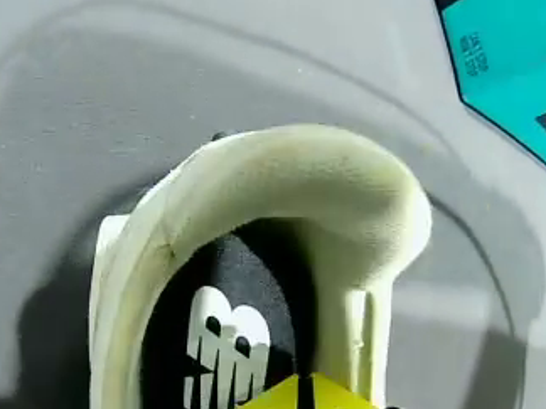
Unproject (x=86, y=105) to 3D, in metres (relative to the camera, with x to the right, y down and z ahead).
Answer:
(-0.090, -0.050, 0.153)

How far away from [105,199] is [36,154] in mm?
42

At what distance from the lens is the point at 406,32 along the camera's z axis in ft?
0.928

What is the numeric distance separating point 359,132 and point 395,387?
0.166 meters

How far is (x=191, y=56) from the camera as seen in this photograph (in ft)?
0.600

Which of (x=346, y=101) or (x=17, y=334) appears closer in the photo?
(x=17, y=334)

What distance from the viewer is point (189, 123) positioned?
0.571 ft

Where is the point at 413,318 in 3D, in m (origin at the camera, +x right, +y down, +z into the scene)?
(0.090, 0.073, 0.209)

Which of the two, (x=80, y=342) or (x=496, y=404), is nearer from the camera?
(x=80, y=342)

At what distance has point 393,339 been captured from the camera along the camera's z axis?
19.8 cm

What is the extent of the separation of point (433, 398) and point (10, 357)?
0.253 m

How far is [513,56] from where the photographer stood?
0.241m

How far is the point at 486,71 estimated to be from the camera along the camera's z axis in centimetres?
26.7

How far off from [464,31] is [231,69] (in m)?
0.253

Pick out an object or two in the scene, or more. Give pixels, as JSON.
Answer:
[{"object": "black insole", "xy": [211, 349]}]

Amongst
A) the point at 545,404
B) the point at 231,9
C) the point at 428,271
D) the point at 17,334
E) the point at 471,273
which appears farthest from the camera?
the point at 545,404

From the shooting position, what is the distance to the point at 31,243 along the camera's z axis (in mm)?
129

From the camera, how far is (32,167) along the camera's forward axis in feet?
0.445
